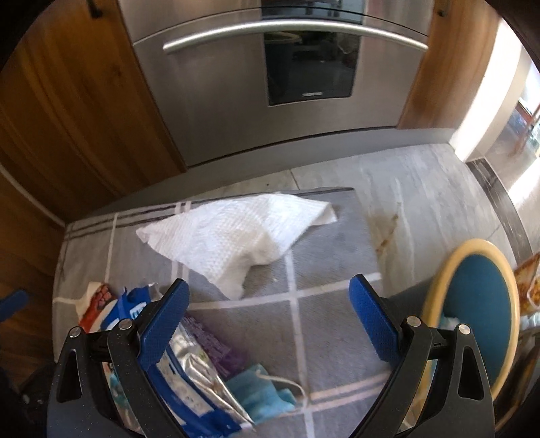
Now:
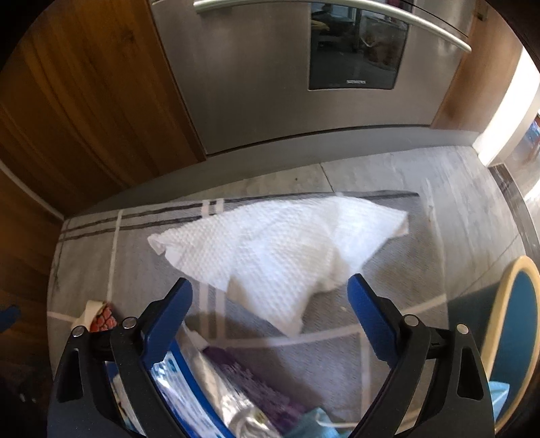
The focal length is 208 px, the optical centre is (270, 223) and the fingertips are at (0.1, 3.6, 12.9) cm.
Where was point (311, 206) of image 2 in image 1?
[245, 201]
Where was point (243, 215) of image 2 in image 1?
[202, 211]
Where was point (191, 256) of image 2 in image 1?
[165, 241]
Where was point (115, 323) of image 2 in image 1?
[110, 297]
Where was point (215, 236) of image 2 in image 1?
[183, 227]
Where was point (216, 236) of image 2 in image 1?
[183, 227]
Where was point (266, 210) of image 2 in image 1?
[217, 206]
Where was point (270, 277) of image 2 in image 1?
[210, 249]
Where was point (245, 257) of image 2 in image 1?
[198, 238]
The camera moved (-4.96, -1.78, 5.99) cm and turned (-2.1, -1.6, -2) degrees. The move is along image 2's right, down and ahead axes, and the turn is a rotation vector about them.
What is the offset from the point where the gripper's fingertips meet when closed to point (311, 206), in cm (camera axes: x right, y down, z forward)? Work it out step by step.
Match in image 1: (245, 201)
Lens distortion: small
With the camera's turn undone = (245, 201) rotated by (2.1, 1.6, 2) degrees = (252, 193)
Disparity in x = 252 - 311 = -59 px
Pixels from centre = 252 - 270 = -18 px
Depth = (focal length * move right - pixels from centre * move ahead) / disparity = (208 * (-4.96) - (-18) * 5.99) / (-59) = (-1031.68 - (-107.82)) / (-59) = -923.86 / (-59) = 15.7 cm
Right of the camera = (x - centre x) * depth / focal length = (311 - 270) * 15.7 / 208 = 3.1 cm
Down from the camera = (y - centre y) * depth / focal length = (206 - 223) * 15.7 / 208 = -1.3 cm
Offset = (right, down, depth) - fingertips = (3.1, -1.3, 15.7) - (0.1, 3.6, 12.9) = (3.0, -4.9, 2.8) cm
Between the fingers? no
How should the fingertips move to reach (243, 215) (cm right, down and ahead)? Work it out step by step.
Match in image 1: (202, 211)
Lens distortion: too large to triangulate
Depth by eye ~ 17.2 cm
Right of the camera = (x - centre x) * depth / focal length = (243 - 270) * 17.2 / 208 = -2.2 cm
Down from the camera = (y - centre y) * depth / focal length = (215 - 223) * 17.2 / 208 = -0.7 cm
Offset = (right, down, depth) - fingertips = (-2.2, -0.7, 17.2) - (0.1, 3.6, 12.9) = (-2.3, -4.3, 4.3) cm
Between the fingers? no
